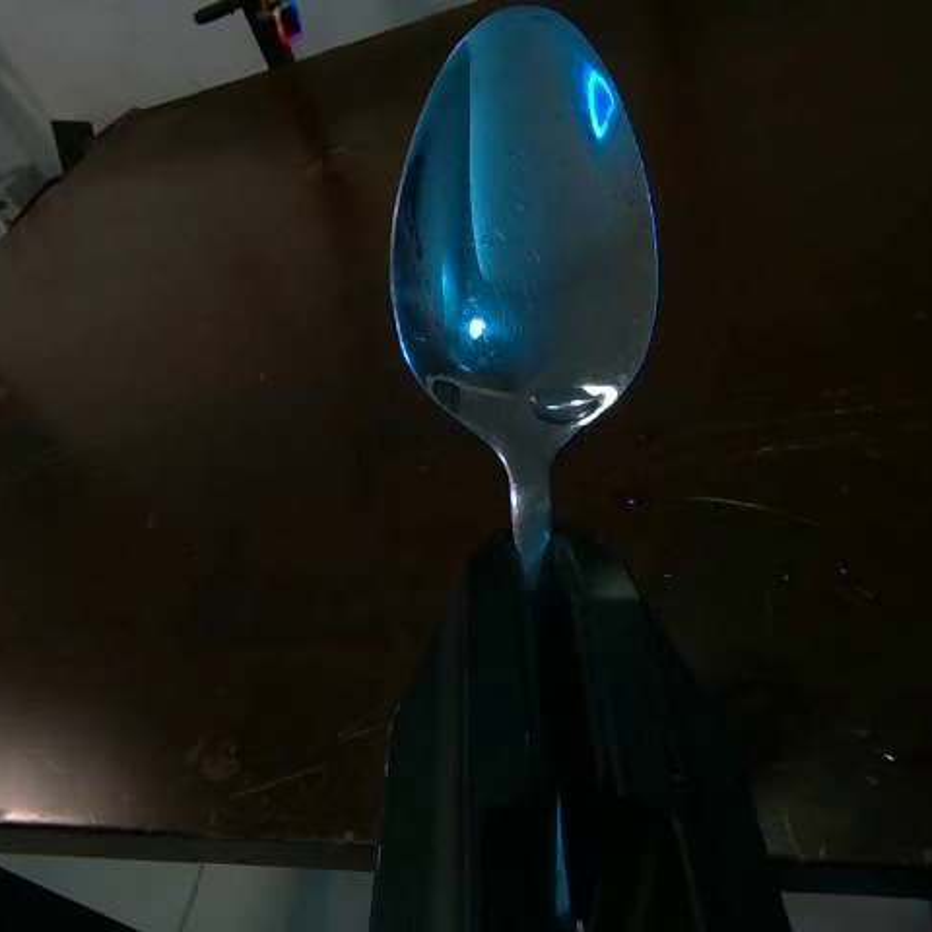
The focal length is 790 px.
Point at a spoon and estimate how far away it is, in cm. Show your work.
Position in the image: (521, 237)
Edge pixels: (393, 297), (657, 297)
Apparent size = 657 − 393 = 264 px
Physical size ≈ 4.4 cm
Distance from the camera = focal length × physical size ÷ apparent size = 790 × 4.4 ÷ 264 = 13.2 cm
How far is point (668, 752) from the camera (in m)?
0.068
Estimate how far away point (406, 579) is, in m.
0.218
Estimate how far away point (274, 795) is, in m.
0.184
